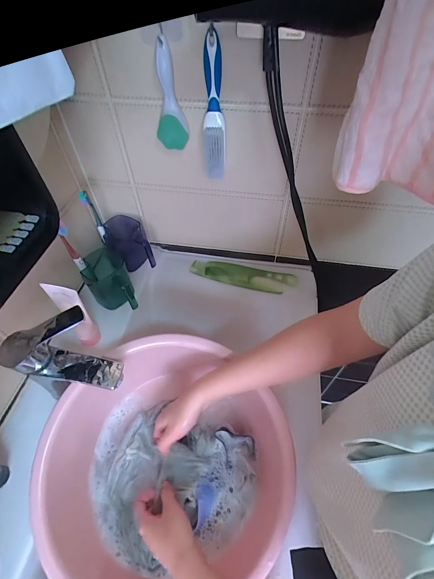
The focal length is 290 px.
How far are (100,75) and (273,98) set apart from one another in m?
0.268

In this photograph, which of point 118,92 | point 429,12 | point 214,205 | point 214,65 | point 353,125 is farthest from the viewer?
point 214,205

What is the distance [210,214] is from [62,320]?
0.353 meters

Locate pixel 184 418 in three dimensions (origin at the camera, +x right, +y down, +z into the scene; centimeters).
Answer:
(-4.7, 18.4, 41.7)

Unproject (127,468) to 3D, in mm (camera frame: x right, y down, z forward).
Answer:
(-148, 297, 482)

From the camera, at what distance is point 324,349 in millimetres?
368

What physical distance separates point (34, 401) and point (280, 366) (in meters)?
0.411

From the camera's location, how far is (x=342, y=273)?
0.661 meters

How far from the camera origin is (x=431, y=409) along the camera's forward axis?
0.659 feet

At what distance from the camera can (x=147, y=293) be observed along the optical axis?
2.181ft

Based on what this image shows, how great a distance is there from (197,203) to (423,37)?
0.429 metres

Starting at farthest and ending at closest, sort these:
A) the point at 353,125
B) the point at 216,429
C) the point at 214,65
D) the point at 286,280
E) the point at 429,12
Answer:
the point at 286,280
the point at 216,429
the point at 214,65
the point at 353,125
the point at 429,12

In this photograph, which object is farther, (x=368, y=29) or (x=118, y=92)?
(x=118, y=92)

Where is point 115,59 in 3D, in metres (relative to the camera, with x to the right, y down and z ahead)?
(-0.150, -0.339, 0.429)

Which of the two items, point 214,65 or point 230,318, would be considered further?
point 230,318

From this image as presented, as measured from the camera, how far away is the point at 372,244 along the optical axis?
23.19 inches

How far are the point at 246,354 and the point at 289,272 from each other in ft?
1.067

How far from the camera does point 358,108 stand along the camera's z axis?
0.808 feet

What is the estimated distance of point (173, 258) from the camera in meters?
0.715

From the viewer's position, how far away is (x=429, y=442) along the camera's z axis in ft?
0.562

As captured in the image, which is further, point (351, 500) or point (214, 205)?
point (214, 205)

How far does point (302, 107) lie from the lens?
42.0 cm

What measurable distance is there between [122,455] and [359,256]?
1.947ft
